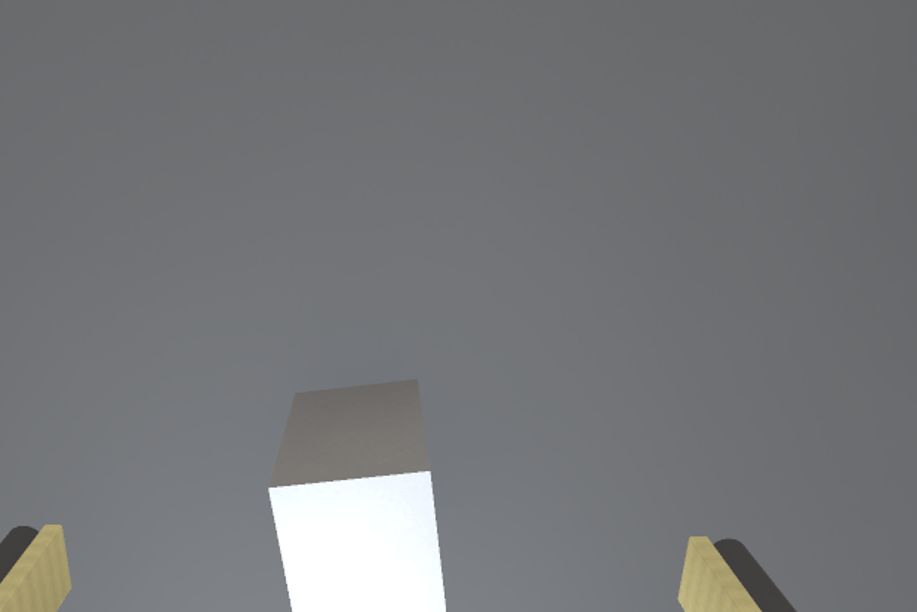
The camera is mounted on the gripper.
Prompt: Depth reading at the block at [359, 522]? [cm]
Response: 11.6 cm

Prompt: Depth reading at the point at [865, 535]? [cm]
Response: 15.9 cm

Prompt: Depth reading at the point at [895, 205]? [cm]
Response: 13.6 cm

Prompt: Depth reading at the point at [427, 265]? [cm]
Response: 14.2 cm

Prompt: L/R offset to the block at [359, 522] from the tips? [cm]
Response: Left 0.2 cm

